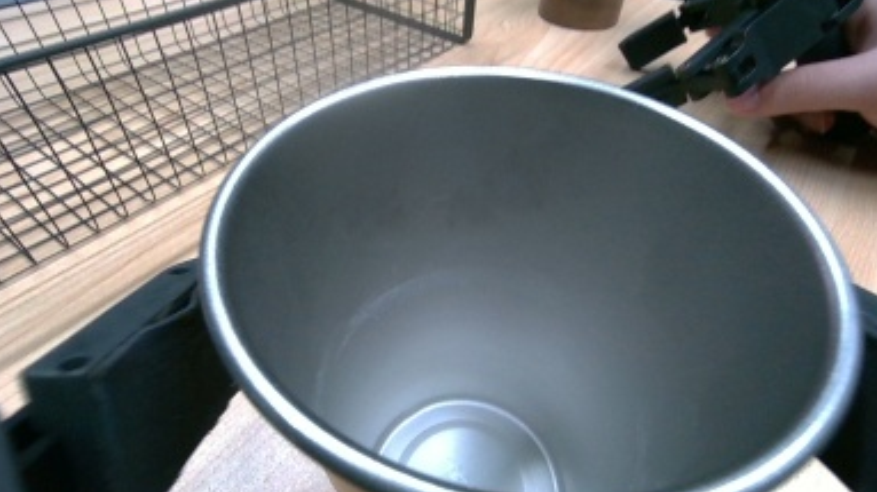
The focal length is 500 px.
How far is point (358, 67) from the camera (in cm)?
34.3
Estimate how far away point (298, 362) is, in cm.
8.4
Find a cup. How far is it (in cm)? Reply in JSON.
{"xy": [525, 298], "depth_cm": 13.0}
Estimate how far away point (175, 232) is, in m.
0.22
